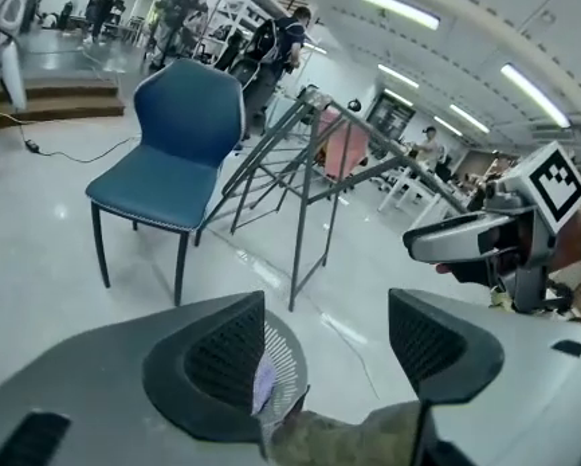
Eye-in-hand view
point (199, 117) observed depth - 70 centimetres
point (315, 231) range from camera - 159 centimetres
closest to lens, point (282, 302) or point (260, 234) - Point (282, 302)
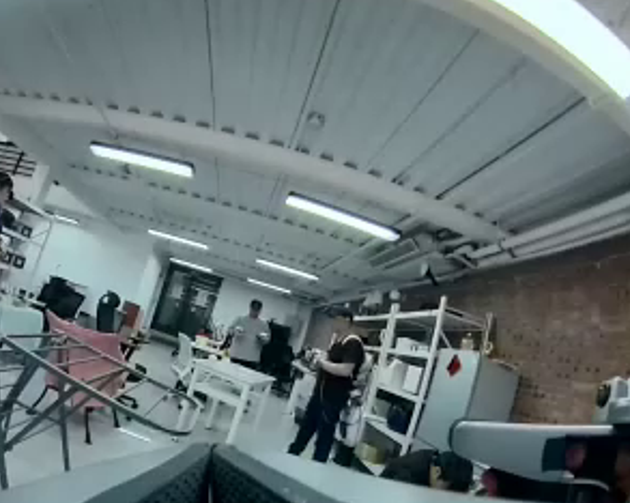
point (368, 413) observed depth - 367 centimetres
point (110, 56) range from camera - 202 centimetres
closest to lens, point (426, 329) or point (422, 84) - Point (422, 84)
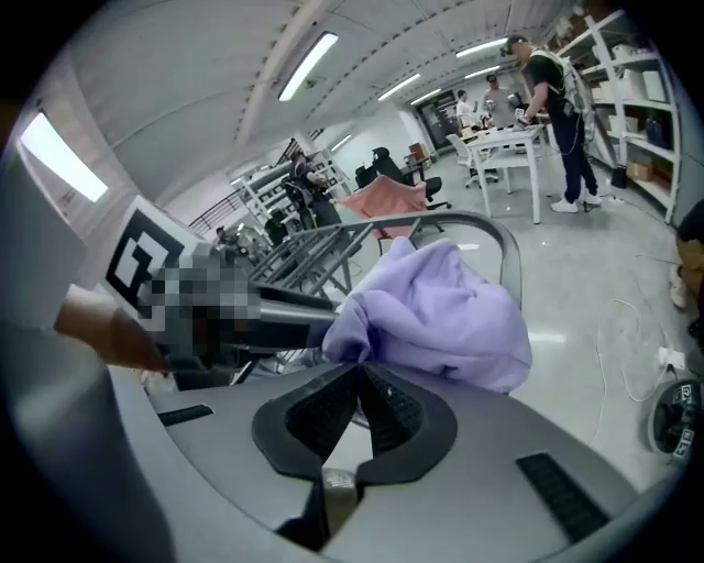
point (275, 203) observed depth - 257 centimetres
point (281, 219) range from camera - 256 centimetres
closest to lens, point (290, 214) or point (469, 219) - Point (469, 219)
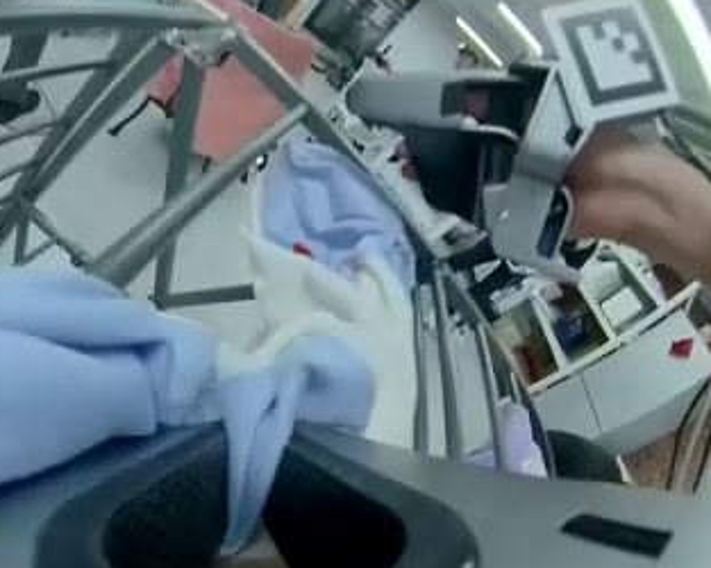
point (55, 251) observed depth - 78 centimetres
point (253, 48) range from camera - 26 centimetres
closest to lens, point (278, 105) or point (375, 142) - Point (278, 105)
